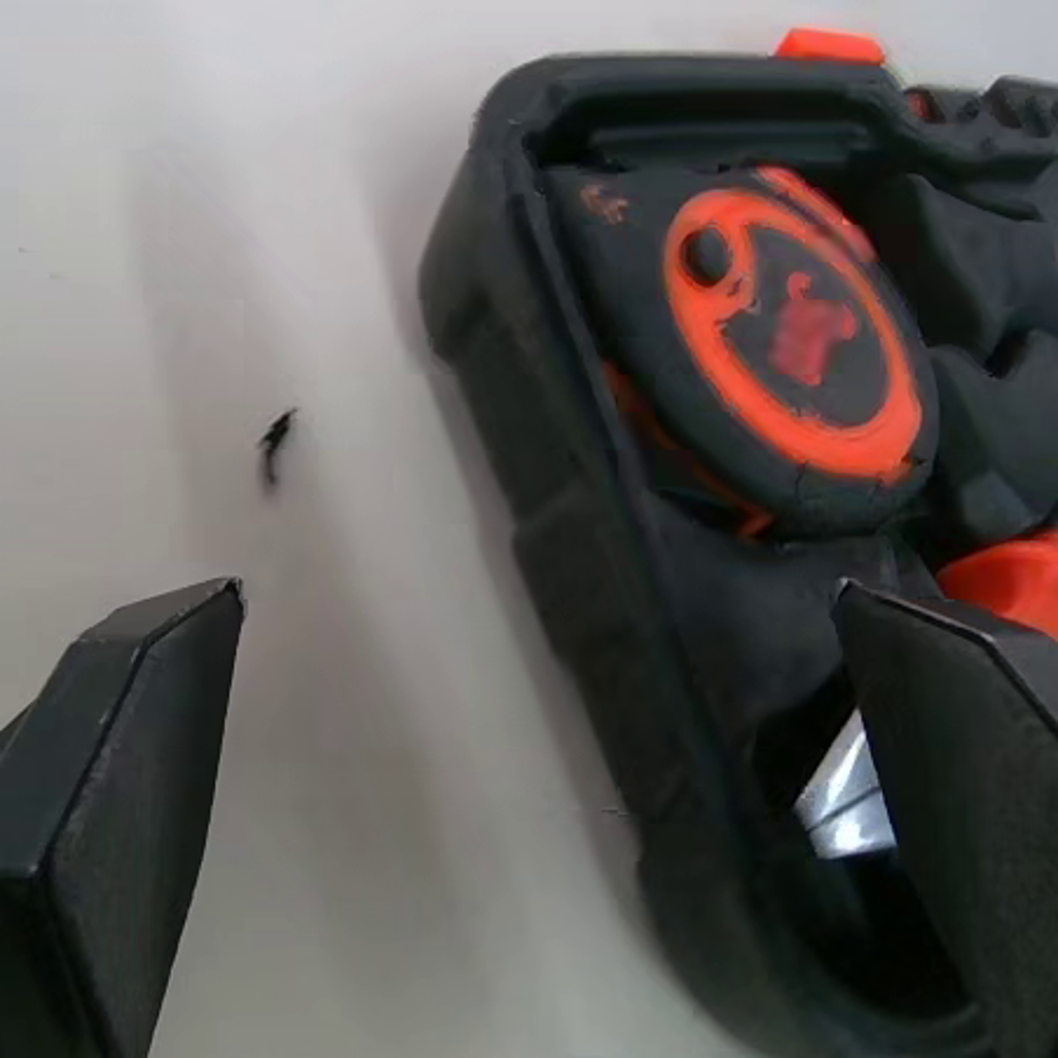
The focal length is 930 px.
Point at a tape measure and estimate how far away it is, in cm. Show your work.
Position in the image: (745, 310)
Edges: (690, 171), (839, 532)
Span in pixels = √((839 − 690)² + (532 − 171)²) = 391 px
Physical span ≈ 5.6 cm
Distance from the camera = focal length × physical span ÷ span in pixels = 930 × 5.6 ÷ 391 = 13.3 cm
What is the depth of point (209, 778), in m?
0.08
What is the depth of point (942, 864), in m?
0.08
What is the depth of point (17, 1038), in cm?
6.1
